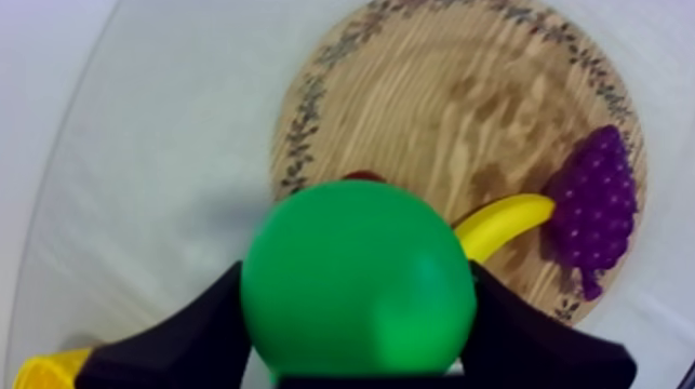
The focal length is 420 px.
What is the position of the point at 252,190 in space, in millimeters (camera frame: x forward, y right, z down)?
(353, -82, -3)

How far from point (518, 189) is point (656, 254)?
0.542 ft

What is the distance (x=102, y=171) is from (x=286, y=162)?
19.9 centimetres

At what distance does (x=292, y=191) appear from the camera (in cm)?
33.7

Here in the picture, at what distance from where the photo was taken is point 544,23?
0.314 meters

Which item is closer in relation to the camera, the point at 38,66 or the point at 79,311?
the point at 38,66

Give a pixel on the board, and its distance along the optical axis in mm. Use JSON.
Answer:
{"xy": [460, 101], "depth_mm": 332}

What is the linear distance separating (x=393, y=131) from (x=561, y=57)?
16.5cm

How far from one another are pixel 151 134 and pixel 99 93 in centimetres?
8.3

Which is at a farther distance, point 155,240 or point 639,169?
point 155,240

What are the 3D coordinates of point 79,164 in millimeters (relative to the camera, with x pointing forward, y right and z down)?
(369, -279, -32)

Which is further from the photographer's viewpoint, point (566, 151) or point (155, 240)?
point (155, 240)

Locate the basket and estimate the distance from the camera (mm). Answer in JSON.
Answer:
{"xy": [44, 377], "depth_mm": 281}

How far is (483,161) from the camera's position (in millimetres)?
334

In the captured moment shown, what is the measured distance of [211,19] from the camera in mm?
350

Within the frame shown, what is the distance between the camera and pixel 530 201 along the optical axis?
30.7 centimetres

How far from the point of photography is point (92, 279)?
1.231 feet

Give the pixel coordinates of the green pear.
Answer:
(357,281)

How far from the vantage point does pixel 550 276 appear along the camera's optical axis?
1.067ft

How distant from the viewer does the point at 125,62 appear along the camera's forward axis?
0.358 meters
